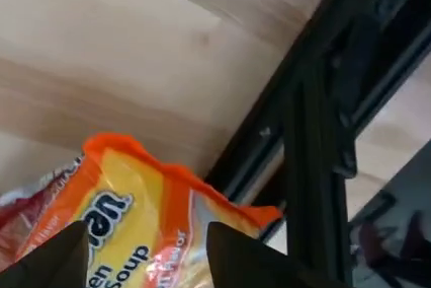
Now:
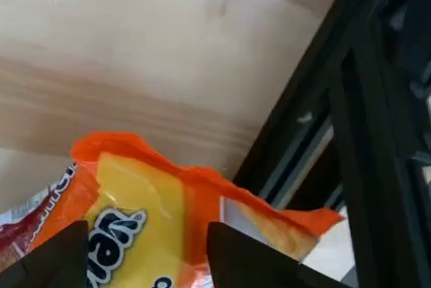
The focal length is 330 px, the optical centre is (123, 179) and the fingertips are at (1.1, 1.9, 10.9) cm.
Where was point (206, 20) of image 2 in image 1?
[191, 48]
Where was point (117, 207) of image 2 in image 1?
[113, 190]
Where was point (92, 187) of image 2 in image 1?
[95, 174]
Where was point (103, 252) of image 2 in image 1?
[96, 225]
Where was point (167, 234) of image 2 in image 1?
[148, 214]
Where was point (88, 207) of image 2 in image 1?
[89, 189]
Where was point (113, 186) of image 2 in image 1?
[111, 174]
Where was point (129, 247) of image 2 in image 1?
[118, 222]
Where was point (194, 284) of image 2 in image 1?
[165, 253]
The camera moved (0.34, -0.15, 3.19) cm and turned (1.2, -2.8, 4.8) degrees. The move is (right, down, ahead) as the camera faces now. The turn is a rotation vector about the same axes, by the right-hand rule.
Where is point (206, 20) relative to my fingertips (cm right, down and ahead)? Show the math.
Same point in image 1: (191, 48)
Lens distortion: small
With the camera's turn undone = (191, 48) rotated by (-1.2, 2.8, -4.8) degrees = (196, 49)
Shift in y = 49 − 20 = 29 px
Pixels from centre = 49 − 179 = -130 px
Depth = (focal length × move down − pixels from centre × move ahead) / shift = (330 × (-0.15) − (-130) × 3.19) / 29 = (-49.5 − (-414.7)) / 29 = 365.2 / 29 = 12.6 cm
Right of the camera = (x − centre x) × depth / focal length = (206 − 123) × 12.6 / 330 = 3.2 cm
Down from the camera = (y − centre y) × depth / focal length = (20 − 179) × 12.6 / 330 = -6.1 cm
Offset = (right, down, depth) − fingertips = (3.2, -6.1, 12.6) − (1.1, 1.9, 10.9) = (2.1, -8.0, 1.7) cm
Between the fingers? no
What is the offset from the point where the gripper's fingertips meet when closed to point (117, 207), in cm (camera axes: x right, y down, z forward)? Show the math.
Same point in image 1: (113, 190)
Lens distortion: small, but the parallax is too slight for a reliable depth
Depth ≈ 10.6 cm
Right of the camera = (x − centre x) × depth / focal length = (117 − 123) × 10.6 / 330 = -0.2 cm
Down from the camera = (y − centre y) × depth / focal length = (207 − 179) × 10.6 / 330 = 0.9 cm
Offset = (right, down, depth) − fingertips = (-0.2, 0.9, 10.6) − (1.1, 1.9, 10.9) = (-1.3, -1.0, -0.3) cm
Between the fingers? yes
